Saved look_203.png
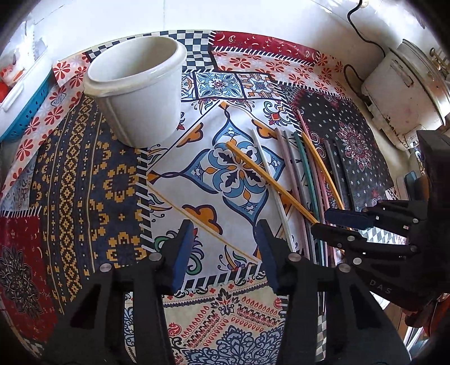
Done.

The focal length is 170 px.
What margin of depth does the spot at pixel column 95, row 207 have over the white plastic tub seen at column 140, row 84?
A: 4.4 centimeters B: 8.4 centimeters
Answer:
A
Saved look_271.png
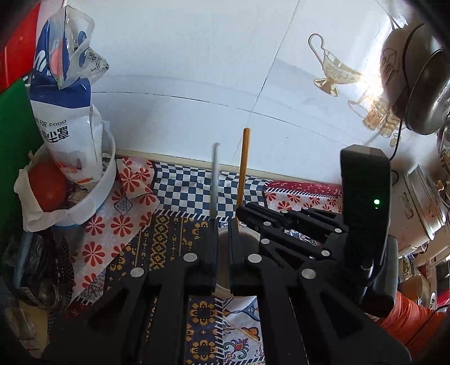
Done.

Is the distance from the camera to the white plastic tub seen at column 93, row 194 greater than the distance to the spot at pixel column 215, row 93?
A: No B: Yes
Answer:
A
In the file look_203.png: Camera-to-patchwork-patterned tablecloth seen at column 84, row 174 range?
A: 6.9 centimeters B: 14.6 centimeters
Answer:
B
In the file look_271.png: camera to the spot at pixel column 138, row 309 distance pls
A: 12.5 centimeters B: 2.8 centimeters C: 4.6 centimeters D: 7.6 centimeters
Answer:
C
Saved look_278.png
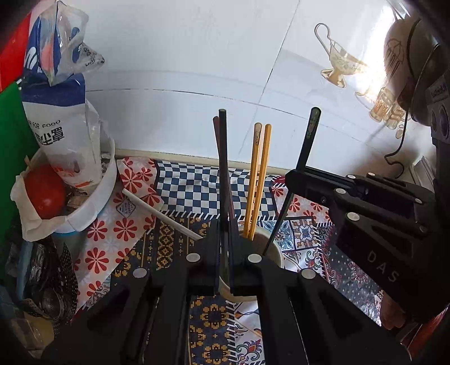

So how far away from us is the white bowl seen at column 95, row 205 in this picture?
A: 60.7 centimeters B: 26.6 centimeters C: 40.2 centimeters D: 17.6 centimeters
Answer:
D
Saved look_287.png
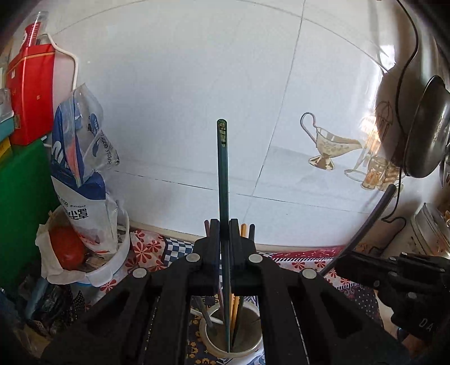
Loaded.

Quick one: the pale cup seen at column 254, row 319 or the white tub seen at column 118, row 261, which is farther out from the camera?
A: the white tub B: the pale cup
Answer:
A
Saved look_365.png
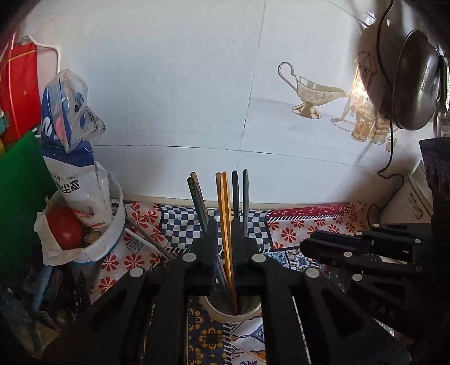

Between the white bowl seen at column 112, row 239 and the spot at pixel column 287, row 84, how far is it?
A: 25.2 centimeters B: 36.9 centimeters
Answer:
B
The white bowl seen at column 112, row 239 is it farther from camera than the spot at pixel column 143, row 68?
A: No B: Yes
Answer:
B
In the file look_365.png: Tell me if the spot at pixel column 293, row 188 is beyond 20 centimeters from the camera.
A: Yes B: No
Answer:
A
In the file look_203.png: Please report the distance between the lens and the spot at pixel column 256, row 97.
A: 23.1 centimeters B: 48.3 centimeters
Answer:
A
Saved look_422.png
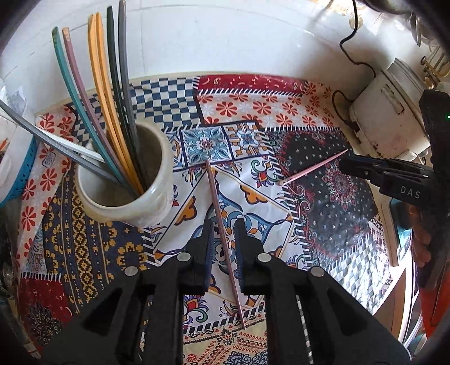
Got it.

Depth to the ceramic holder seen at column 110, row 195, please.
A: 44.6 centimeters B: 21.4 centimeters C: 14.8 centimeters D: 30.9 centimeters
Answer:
C
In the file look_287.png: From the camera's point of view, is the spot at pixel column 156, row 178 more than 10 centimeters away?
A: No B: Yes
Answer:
B
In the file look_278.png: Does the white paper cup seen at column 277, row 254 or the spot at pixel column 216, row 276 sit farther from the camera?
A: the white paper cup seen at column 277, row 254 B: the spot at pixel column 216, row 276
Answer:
A
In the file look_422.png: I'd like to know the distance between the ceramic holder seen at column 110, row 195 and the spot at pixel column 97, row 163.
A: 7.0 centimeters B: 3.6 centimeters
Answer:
B
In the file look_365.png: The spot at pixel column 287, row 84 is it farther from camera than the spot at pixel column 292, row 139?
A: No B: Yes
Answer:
A
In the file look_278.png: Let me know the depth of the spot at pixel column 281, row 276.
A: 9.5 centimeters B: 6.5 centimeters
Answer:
B
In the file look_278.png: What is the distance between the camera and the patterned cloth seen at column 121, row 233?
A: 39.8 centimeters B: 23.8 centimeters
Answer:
B
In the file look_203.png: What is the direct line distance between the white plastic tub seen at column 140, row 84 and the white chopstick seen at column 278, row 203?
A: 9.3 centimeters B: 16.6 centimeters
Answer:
B
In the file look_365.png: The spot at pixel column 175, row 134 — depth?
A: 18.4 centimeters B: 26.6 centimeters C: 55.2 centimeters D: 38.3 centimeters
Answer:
B
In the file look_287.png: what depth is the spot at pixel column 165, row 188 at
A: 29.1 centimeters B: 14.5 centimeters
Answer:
A
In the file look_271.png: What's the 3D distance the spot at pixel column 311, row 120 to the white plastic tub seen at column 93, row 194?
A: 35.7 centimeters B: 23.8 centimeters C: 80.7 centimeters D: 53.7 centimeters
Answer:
A
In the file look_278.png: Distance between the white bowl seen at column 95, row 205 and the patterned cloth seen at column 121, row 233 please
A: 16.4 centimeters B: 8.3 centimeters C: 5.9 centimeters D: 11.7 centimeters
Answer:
B
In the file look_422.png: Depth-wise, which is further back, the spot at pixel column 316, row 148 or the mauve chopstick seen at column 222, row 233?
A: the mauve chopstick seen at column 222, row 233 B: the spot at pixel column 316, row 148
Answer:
B
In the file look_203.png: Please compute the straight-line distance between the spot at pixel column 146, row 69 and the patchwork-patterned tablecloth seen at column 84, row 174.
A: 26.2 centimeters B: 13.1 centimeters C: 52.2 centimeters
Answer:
B
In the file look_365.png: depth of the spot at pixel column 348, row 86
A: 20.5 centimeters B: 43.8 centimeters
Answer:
A
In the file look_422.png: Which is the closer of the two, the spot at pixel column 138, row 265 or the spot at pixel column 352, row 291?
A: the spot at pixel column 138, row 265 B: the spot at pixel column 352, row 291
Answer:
A
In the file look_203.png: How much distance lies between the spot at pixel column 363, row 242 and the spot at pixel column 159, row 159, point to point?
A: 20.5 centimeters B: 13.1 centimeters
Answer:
A
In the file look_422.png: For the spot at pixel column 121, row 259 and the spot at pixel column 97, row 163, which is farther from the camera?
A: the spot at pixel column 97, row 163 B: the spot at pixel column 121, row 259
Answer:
B
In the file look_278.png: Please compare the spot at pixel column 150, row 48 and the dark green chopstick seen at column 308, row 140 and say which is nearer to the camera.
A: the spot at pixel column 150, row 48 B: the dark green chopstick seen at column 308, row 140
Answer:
B
